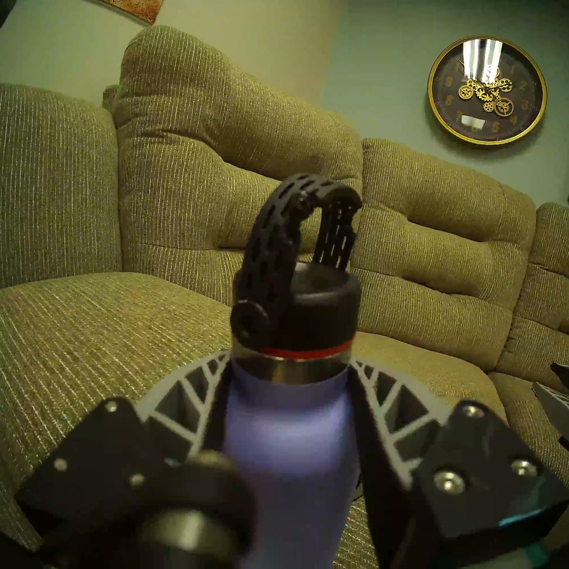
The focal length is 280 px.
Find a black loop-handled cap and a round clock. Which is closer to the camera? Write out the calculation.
Black loop-handled cap: at (294, 307), depth ≈ 8.9 cm
Round clock: at (486, 85), depth ≈ 115.0 cm
Comparison: 8.9 < 115.0
Closer to the camera: black loop-handled cap
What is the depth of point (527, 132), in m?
1.09
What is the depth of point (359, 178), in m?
0.88
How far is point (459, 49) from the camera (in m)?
1.16
